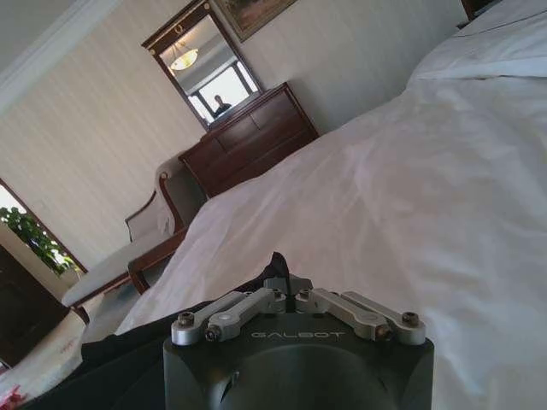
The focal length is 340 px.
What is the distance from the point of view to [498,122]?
569mm

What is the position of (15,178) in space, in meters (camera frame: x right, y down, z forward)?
(-2.870, -0.330, 3.749)

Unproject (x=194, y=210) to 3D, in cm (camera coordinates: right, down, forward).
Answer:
(-71.9, 2.4, 320.2)

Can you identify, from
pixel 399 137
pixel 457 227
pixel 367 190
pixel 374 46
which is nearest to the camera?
pixel 457 227

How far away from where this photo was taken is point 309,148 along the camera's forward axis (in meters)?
1.289

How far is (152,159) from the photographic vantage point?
354.3 centimetres

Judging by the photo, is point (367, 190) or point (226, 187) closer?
point (367, 190)

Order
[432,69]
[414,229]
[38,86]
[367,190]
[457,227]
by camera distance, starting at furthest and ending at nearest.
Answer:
[38,86], [432,69], [367,190], [414,229], [457,227]

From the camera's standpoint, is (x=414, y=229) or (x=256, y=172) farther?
(x=256, y=172)

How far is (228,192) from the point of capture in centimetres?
144.5

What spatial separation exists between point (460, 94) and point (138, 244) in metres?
3.239

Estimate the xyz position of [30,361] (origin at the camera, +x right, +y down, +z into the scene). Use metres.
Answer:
(-2.574, 1.655, 3.571)

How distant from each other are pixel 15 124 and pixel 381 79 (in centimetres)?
375.8

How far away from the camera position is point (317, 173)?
936 mm

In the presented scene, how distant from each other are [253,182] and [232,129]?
1.671 metres

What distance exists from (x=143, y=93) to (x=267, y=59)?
4.190ft

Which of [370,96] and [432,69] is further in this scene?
[370,96]

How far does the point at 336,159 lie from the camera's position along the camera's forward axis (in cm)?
95.7

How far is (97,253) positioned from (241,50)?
286.7 cm

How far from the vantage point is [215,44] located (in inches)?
120.21

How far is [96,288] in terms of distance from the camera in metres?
3.322

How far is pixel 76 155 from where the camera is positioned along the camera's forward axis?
359.5 cm

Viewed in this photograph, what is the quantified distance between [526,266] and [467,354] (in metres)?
0.108
